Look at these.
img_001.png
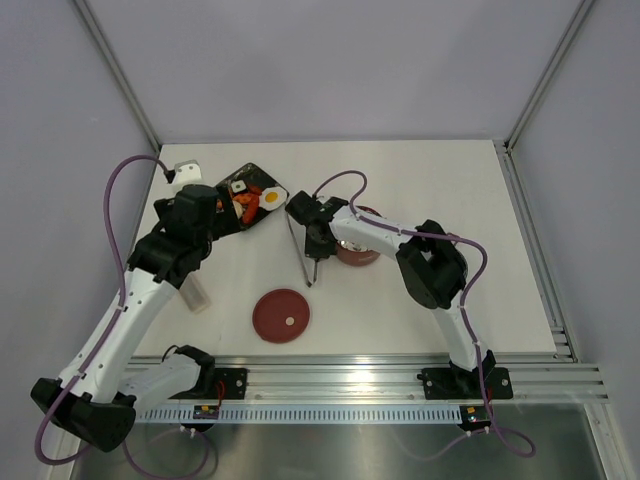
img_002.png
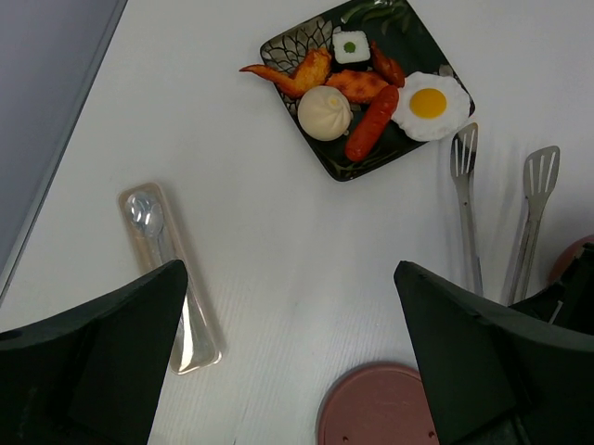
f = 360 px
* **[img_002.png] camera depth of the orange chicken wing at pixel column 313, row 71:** 408mm
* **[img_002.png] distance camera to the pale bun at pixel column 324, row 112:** 377mm
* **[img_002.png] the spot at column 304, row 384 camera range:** 377mm
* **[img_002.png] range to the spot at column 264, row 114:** 424mm
